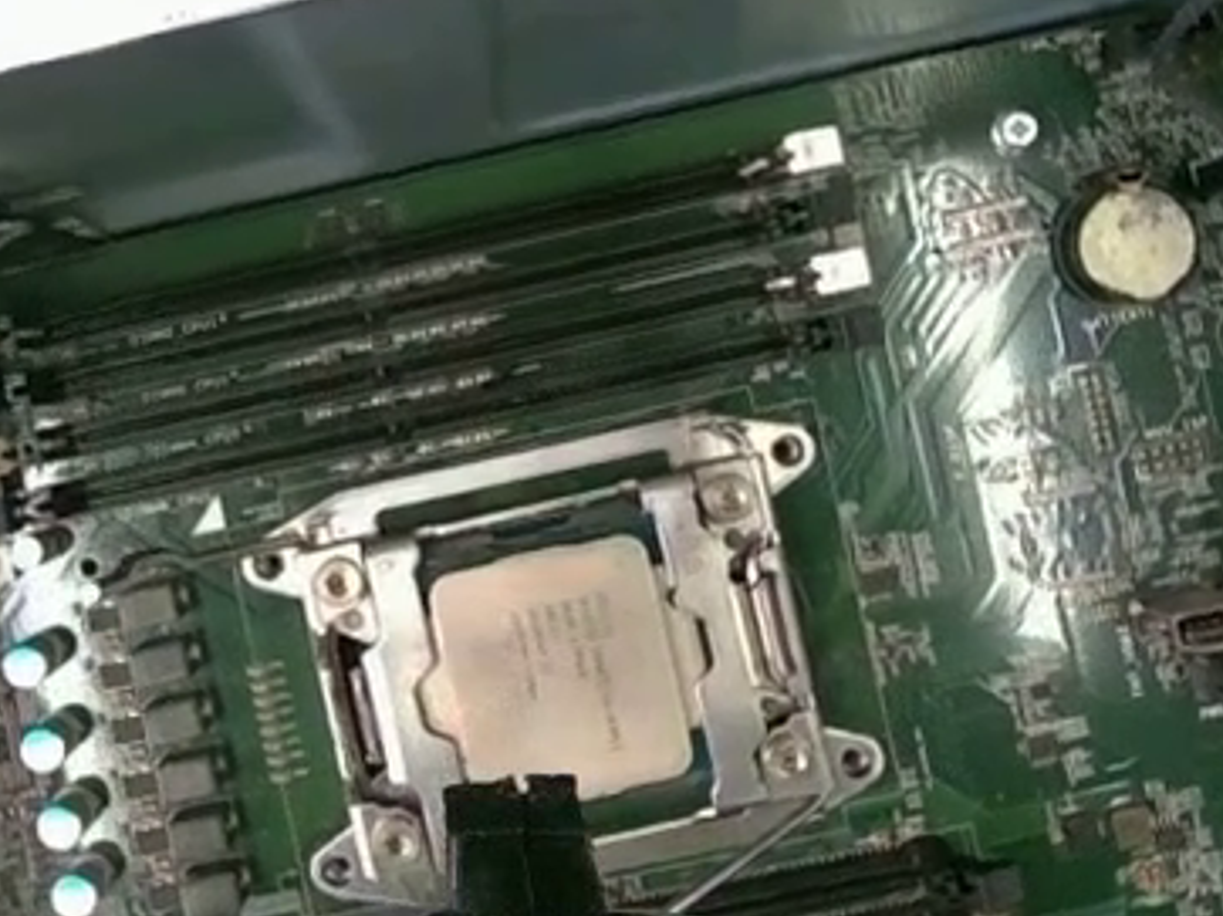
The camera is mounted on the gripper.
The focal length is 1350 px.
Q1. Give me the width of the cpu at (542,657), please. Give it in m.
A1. Looks like 0.044 metres.

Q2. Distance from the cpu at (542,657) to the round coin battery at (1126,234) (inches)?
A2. About 4.9 inches.

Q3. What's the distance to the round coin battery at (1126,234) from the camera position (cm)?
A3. About 23.0 centimetres from the camera.

